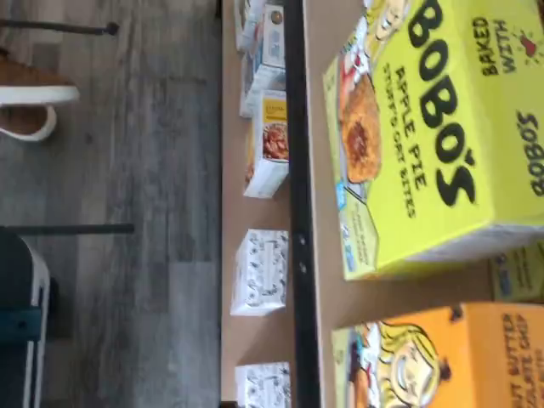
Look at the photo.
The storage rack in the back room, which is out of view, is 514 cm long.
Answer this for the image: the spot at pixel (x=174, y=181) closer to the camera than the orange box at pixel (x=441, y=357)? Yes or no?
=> no
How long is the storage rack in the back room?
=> 514 cm
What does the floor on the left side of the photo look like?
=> Grey wood-look planks
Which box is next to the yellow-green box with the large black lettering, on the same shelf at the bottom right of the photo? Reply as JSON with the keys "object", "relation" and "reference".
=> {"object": "orange box with a cartoon face", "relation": "next to", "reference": "yellow-green box"}
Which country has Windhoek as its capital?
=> Namibia
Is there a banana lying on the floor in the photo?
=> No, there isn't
